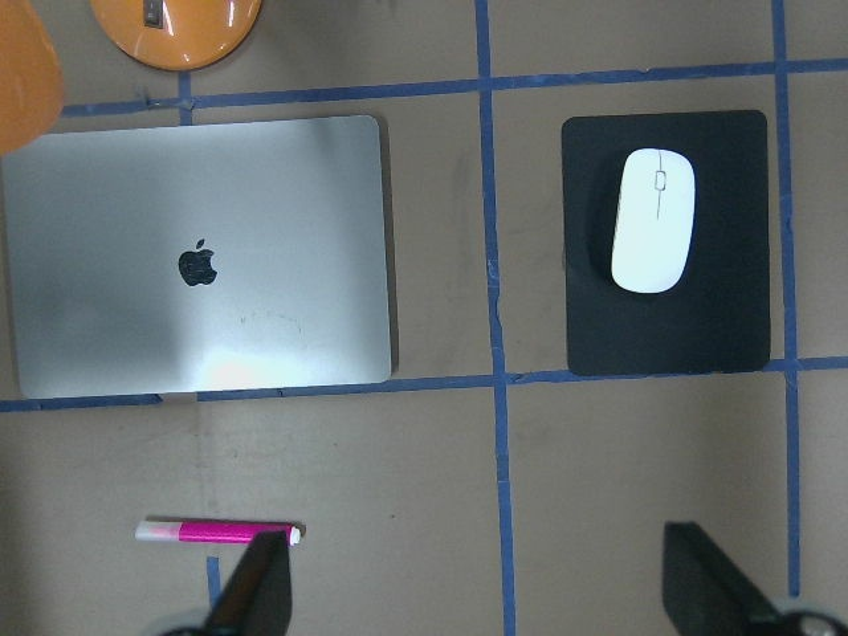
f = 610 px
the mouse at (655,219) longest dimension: 11.2 cm
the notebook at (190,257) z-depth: 49.3 cm
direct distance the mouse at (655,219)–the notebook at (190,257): 36.7 cm
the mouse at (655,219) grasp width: 5.9 cm
